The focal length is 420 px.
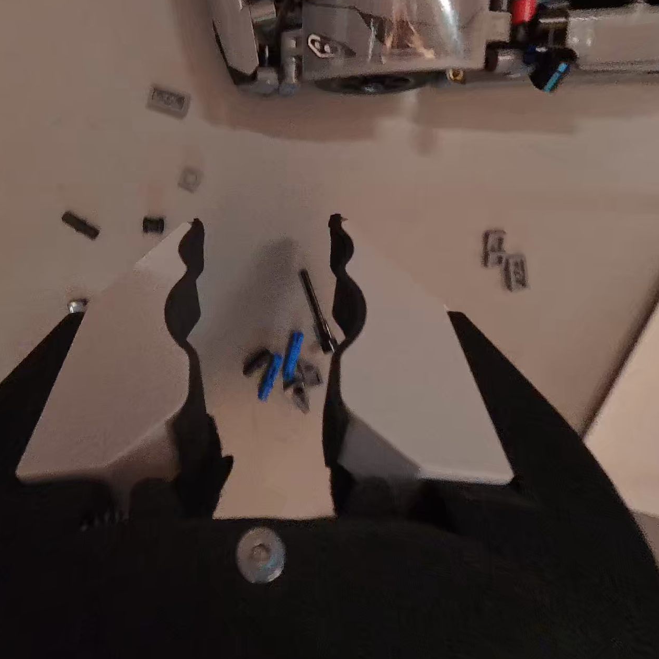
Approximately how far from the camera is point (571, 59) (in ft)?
0.405

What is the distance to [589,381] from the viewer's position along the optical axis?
9.39 inches

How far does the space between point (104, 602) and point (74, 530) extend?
12 mm

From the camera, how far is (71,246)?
17.2 centimetres

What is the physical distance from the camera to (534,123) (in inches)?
7.25

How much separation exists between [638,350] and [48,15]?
30.2 centimetres

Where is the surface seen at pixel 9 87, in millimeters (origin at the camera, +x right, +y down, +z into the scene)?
(-133, -100, 143)

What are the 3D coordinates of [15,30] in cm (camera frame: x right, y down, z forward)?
(-12.6, -12.0, 13.5)

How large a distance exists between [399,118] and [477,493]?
0.155 meters

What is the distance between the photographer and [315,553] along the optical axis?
0.055 meters

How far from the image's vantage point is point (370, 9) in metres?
0.115

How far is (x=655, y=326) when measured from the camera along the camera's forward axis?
0.745 feet

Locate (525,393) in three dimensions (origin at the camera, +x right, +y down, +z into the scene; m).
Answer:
(0.033, 0.010, 0.083)

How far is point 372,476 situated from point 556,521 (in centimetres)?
2.5

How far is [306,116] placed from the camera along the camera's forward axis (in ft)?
0.550

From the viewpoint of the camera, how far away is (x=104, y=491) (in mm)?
63
